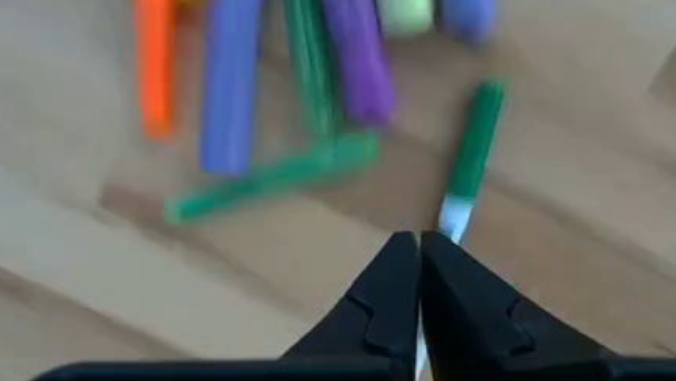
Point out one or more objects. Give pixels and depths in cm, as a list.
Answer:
- green marker [467,163]: 18.9 cm

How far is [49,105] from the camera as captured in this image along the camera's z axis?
0.641 feet

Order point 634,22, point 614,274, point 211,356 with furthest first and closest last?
point 211,356
point 614,274
point 634,22

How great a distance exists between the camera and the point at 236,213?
20.5 centimetres

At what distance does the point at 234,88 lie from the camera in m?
0.176

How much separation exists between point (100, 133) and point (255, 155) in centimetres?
5.9

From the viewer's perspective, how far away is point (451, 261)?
0.287 feet

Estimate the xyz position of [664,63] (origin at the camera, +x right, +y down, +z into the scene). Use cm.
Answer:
(12.2, -4.7, 17.8)

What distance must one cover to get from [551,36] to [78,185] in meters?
0.189

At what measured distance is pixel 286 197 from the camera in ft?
0.662

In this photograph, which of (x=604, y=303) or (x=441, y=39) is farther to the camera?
(x=604, y=303)

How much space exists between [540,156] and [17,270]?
21.6cm

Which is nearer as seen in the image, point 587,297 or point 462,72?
point 462,72

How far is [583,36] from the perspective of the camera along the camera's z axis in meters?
0.177

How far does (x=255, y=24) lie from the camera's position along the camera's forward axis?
171 millimetres

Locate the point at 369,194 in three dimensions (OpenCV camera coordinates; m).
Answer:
(0.013, 0.001, 0.200)

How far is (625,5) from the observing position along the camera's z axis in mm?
173

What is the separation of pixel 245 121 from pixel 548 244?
12.9 cm
